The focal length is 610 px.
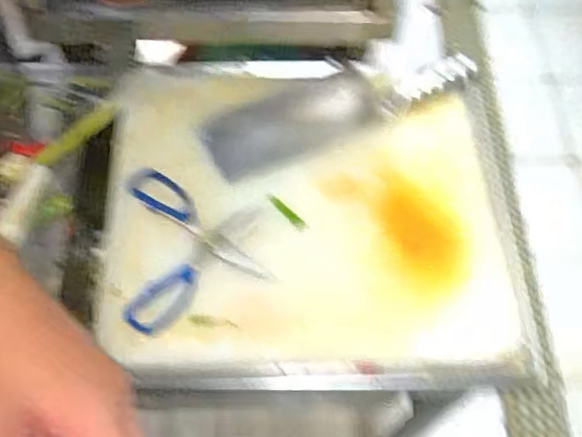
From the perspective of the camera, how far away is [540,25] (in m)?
1.90

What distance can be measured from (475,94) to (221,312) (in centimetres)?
37.4

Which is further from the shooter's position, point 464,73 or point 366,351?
point 464,73

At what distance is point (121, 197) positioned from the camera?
63.3 centimetres

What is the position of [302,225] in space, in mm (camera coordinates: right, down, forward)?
(12, 8, 631)

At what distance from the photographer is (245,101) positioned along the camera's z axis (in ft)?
2.31

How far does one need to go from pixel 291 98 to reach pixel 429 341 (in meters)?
0.31

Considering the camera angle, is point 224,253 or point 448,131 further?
point 448,131

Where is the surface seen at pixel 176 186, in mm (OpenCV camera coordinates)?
(-120, -34, 635)

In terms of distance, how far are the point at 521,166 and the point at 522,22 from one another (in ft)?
1.73

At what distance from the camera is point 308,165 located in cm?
65.9

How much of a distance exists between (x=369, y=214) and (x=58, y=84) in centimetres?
40.4

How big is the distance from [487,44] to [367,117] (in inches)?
54.06

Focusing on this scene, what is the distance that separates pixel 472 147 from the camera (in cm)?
65.7

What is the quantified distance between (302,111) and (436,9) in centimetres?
140.7

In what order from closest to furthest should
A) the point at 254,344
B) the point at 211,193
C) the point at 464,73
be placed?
the point at 254,344, the point at 211,193, the point at 464,73

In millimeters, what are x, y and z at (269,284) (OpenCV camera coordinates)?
(-21, 63, 591)

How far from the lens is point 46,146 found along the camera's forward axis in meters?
0.69

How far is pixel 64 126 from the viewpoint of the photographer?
699 mm

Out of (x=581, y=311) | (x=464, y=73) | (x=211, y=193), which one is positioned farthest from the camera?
(x=581, y=311)

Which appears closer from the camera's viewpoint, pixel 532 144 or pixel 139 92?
pixel 139 92

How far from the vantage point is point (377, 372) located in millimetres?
567

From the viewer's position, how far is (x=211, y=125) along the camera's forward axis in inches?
26.73
